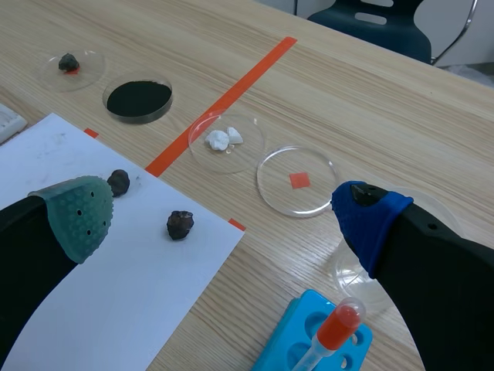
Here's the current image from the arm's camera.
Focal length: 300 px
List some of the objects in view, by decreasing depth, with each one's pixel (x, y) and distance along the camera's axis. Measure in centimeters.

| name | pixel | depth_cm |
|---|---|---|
| white plastic object | [470, 73] | 148.9 |
| dark chair | [400, 34] | 98.6 |
| clear petri dish | [93, 64] | 43.7 |
| dark rock | [68, 62] | 41.9 |
| clear petri dish | [137, 97] | 39.7 |
| black powder | [132, 99] | 39.6 |
| white plastic object | [235, 137] | 35.7 |
| clear petri dish | [238, 158] | 35.4 |
| white plastic object | [11, 123] | 35.4 |
| white chalk piece | [218, 140] | 35.1 |
| clear petri dish | [297, 181] | 33.9 |
| dark rock | [119, 181] | 31.2 |
| dark rock | [179, 223] | 28.8 |
| white plastic object | [350, 277] | 28.4 |
| clear petri dish | [351, 279] | 28.3 |
| white paper sheet | [116, 309] | 26.2 |

